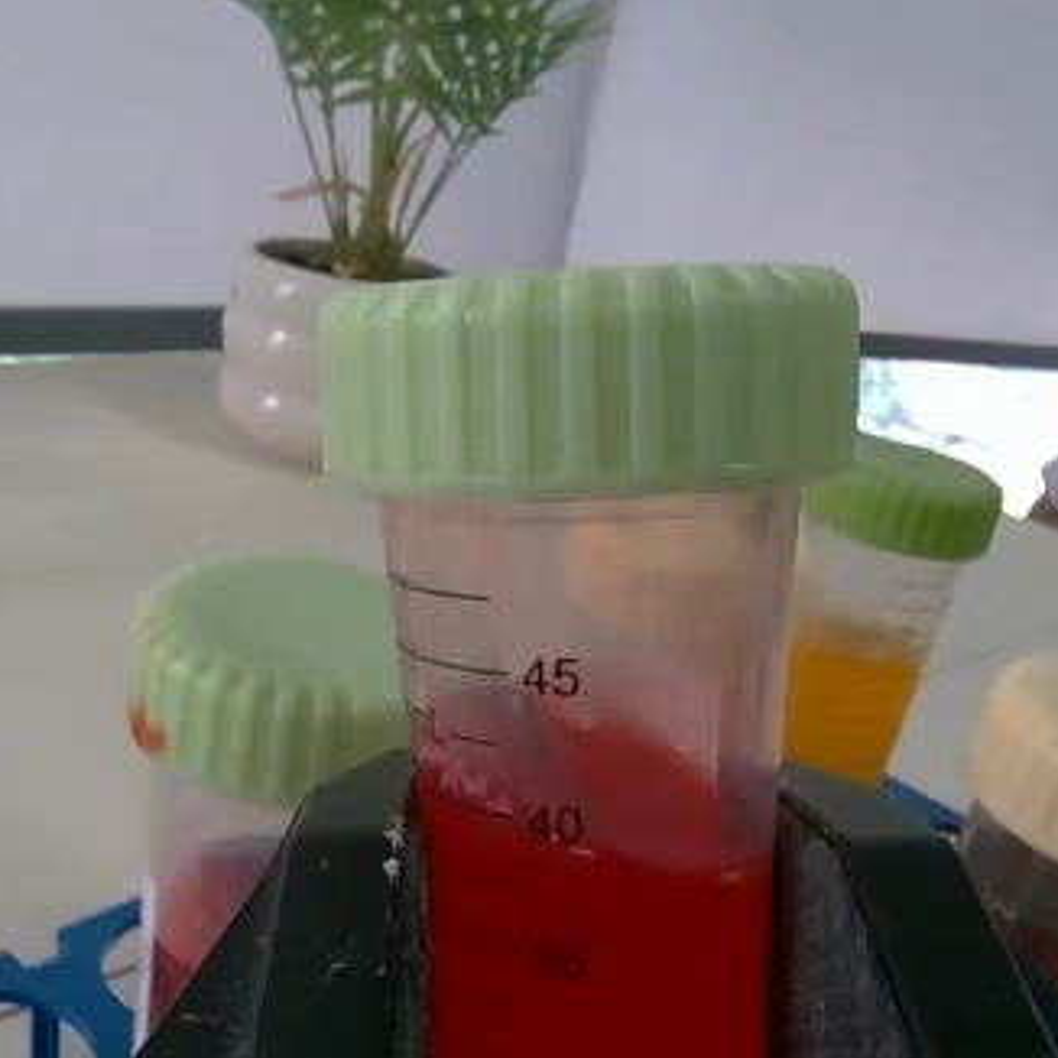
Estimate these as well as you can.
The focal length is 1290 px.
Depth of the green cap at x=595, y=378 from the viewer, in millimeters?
69
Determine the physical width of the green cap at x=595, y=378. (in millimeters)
12
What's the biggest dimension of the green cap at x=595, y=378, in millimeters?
32
